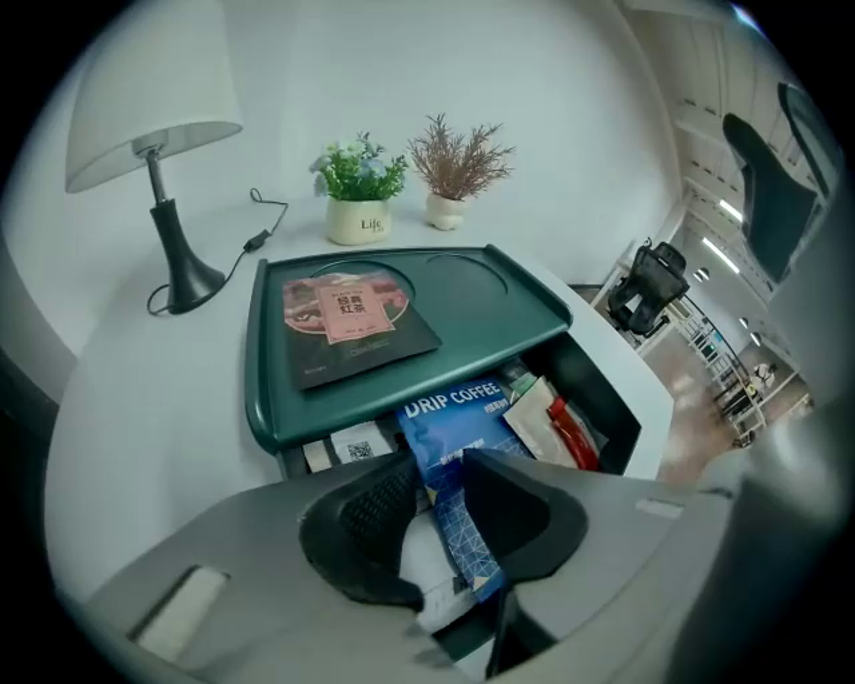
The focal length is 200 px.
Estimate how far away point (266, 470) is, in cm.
10.1
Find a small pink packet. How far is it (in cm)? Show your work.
Pixel: (352, 310)
Edges: (323, 316), (380, 303)
Size in the image = sqrt((380 - 323)^2 + (316 - 303)^2) = 58 px
Real size: about 3.6 cm
Distance from the camera = focal length * real size / size in the image = 200 * 3.6 / 58 = 12.4 cm
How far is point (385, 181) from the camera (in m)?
0.265
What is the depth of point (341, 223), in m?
0.294
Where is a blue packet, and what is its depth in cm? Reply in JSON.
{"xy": [449, 421], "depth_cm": 11.8}
